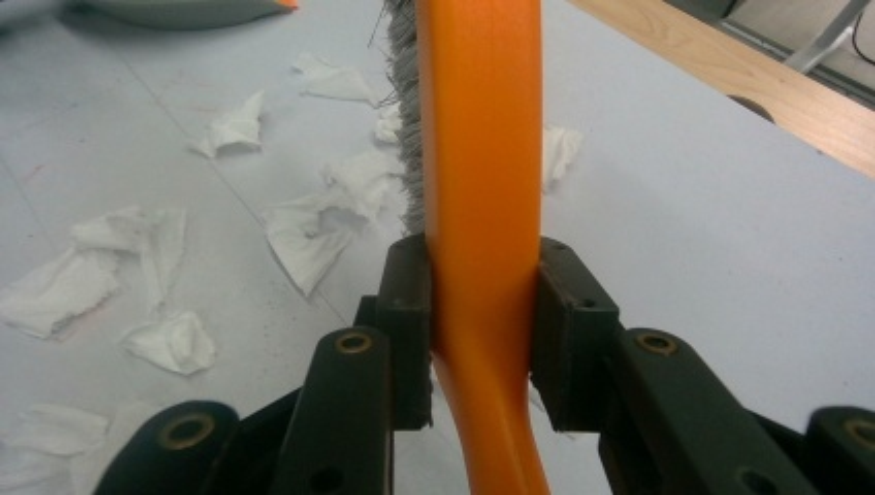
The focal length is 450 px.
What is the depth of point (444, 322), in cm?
9.2
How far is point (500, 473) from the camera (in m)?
0.094
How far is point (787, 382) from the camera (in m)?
0.214
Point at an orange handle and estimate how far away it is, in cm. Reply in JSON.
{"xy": [477, 36], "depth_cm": 8.1}
